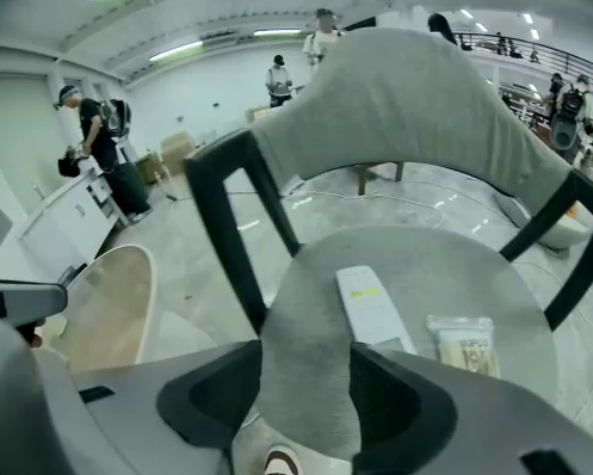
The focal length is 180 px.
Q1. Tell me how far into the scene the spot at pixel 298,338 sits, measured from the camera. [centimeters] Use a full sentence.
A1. The depth of the spot at pixel 298,338 is 19.1 cm.

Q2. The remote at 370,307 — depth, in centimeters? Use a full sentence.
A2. The camera sees the remote at 370,307 at a depth of 18.2 cm.

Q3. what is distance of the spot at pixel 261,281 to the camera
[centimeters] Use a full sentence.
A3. The spot at pixel 261,281 sits 83.1 cm from the camera.

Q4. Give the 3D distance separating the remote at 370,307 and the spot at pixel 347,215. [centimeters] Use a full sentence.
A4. The 3D distance between the remote at 370,307 and the spot at pixel 347,215 comes to 97.1 cm.

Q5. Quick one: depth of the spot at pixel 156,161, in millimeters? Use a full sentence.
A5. The depth of the spot at pixel 156,161 is 2926 mm.

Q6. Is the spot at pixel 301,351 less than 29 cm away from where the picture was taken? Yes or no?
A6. yes

